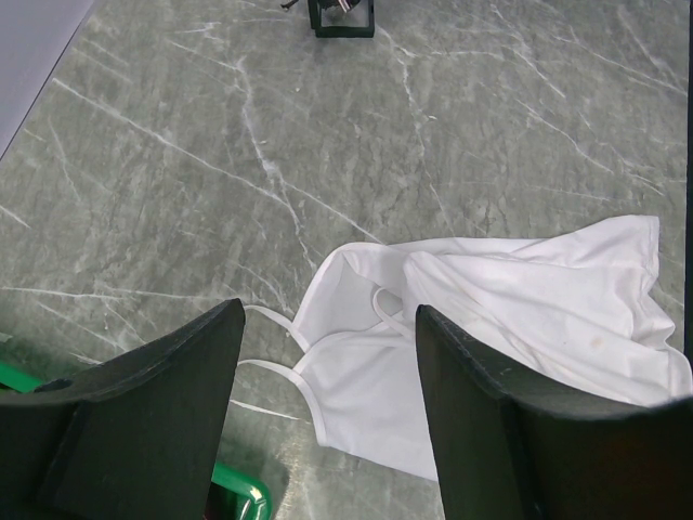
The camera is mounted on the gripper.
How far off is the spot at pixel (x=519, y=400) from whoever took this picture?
~0.068 meters

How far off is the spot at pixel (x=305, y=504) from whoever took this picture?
~0.347 meters

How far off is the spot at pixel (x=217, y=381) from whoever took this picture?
~0.121 meters

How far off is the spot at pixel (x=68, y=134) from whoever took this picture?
~0.450 meters

